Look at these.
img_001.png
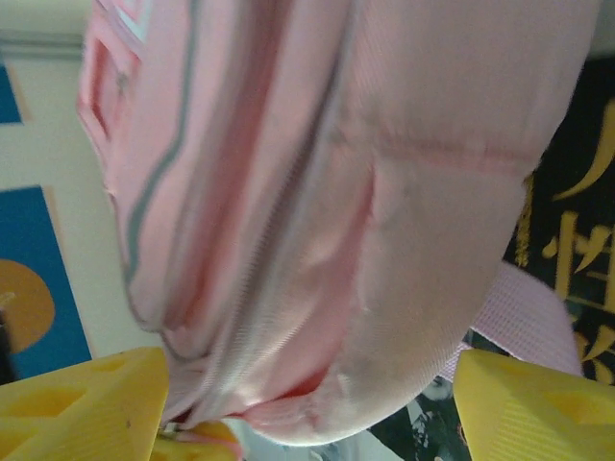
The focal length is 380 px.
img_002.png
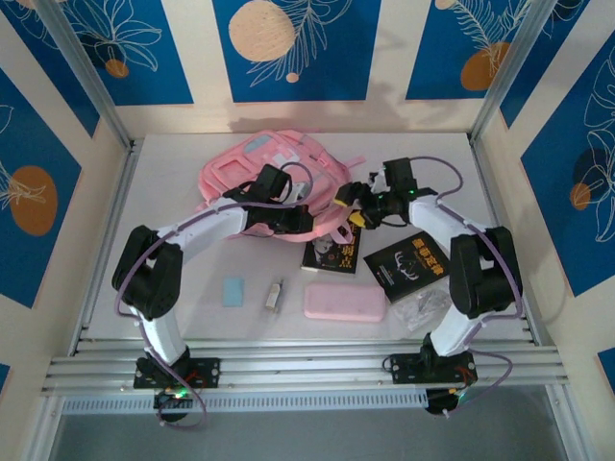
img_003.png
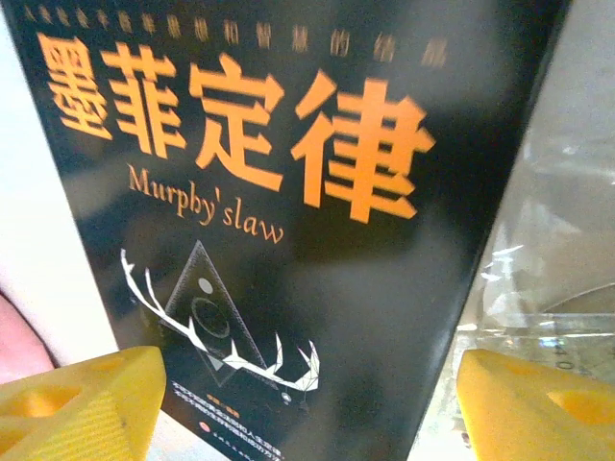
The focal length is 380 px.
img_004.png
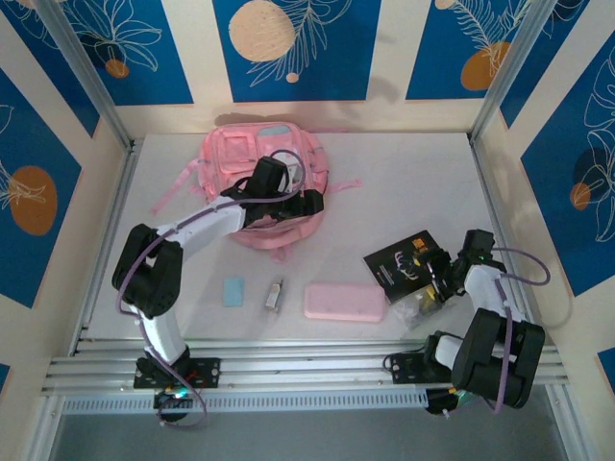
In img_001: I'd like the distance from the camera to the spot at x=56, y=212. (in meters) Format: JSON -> {"value_m": 0.665}
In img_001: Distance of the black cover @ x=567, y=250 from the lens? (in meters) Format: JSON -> {"value_m": 0.127}
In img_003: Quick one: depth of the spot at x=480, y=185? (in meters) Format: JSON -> {"value_m": 0.071}
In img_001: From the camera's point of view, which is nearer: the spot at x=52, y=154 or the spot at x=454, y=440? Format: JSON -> {"value": "spot at x=454, y=440"}
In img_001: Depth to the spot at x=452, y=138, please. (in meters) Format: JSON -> {"value_m": 0.085}
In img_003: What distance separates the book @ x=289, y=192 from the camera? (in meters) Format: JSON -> {"value_m": 0.095}
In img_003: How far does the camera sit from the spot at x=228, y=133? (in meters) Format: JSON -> {"value_m": 0.097}
